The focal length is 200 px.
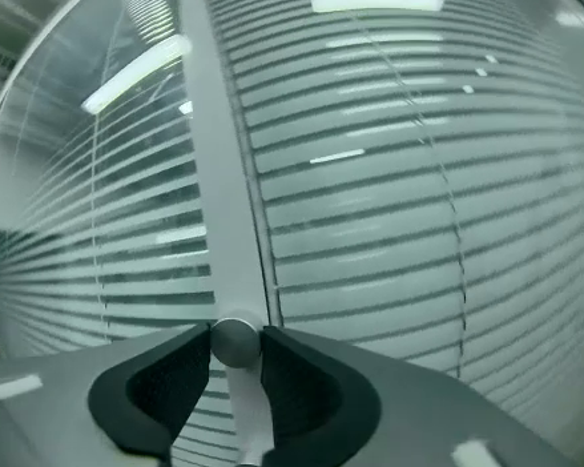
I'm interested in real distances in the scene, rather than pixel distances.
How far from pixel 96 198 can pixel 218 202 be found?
181mm

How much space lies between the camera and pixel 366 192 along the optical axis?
0.470 feet

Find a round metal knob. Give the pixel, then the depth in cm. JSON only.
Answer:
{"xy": [234, 345], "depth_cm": 10.0}

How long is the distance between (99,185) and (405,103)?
319 mm

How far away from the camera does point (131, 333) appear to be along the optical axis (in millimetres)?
148

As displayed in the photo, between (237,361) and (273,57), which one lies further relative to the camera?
(273,57)

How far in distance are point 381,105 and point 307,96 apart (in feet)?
0.19

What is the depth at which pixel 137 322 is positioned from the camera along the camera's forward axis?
14.9 centimetres

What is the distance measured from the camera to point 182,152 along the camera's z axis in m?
0.15

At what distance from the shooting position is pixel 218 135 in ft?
0.42

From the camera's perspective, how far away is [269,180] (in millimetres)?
148

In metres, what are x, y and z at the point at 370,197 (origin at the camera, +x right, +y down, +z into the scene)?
(0.056, -0.025, 0.143)

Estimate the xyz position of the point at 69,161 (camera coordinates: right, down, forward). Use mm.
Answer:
(-312, -110, 169)

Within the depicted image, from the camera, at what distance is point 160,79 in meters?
0.16

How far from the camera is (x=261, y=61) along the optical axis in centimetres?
15.5

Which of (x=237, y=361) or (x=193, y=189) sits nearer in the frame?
(x=237, y=361)

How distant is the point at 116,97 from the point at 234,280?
0.29 m
